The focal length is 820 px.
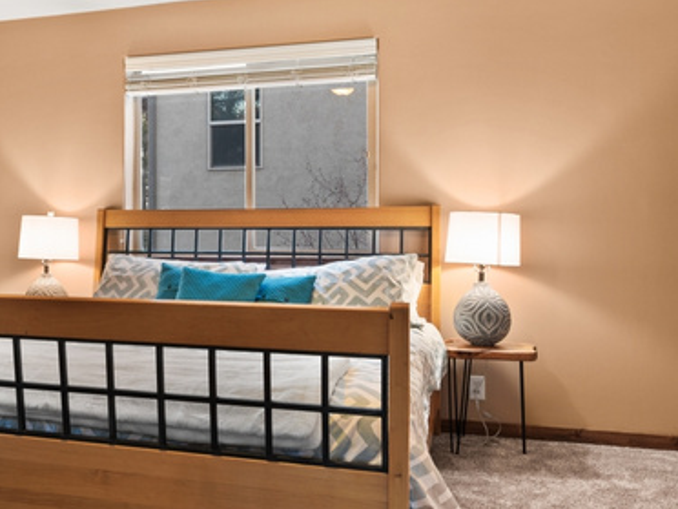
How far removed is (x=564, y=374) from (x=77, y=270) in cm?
284

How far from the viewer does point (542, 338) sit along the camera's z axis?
442 centimetres

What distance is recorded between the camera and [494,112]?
4444mm

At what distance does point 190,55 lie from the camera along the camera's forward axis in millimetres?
4738

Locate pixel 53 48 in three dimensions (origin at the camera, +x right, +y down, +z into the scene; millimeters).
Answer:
(-1822, -1311, 4914)

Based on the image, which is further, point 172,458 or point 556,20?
point 556,20

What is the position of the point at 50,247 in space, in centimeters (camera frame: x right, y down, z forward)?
(-174, -5, 466)

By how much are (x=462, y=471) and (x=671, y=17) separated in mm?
2442

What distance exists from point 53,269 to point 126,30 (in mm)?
1556

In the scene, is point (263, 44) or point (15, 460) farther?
point (263, 44)

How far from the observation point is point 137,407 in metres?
2.20

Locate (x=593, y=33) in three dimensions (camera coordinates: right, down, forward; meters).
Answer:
(1.24, -1.12, 4.33)

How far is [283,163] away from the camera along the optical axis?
4.75 m

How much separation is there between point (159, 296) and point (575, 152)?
2244 mm

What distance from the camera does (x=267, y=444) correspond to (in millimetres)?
2053

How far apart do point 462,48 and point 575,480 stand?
2.22 meters

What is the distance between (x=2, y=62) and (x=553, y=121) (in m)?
3.34

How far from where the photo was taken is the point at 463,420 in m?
4.38

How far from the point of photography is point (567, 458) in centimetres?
408

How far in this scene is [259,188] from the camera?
15.6ft
